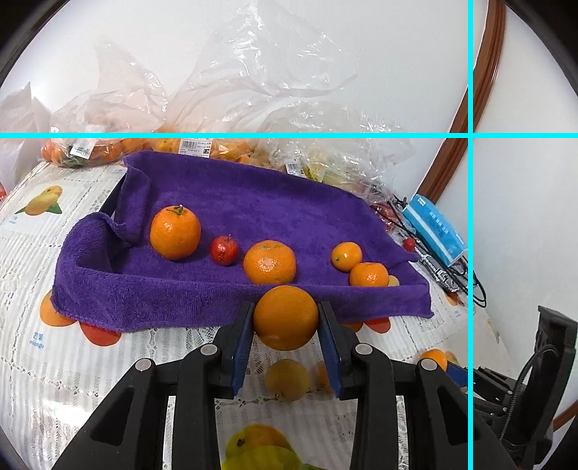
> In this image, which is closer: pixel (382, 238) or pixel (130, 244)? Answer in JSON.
{"estimate": "pixel (130, 244)"}
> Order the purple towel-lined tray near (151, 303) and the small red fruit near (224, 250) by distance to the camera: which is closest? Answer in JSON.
{"estimate": "purple towel-lined tray"}
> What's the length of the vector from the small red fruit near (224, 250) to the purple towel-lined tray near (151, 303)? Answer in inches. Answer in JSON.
{"estimate_in": 3.0}
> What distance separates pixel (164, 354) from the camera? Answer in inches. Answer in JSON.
{"estimate_in": 4.6}
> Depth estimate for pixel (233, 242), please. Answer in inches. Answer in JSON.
{"estimate_in": 7.2}
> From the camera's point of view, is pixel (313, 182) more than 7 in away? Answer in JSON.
{"estimate": true}
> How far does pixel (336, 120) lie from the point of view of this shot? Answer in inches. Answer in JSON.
{"estimate_in": 9.9}
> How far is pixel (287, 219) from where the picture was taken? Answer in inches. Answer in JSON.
{"estimate_in": 10.9}
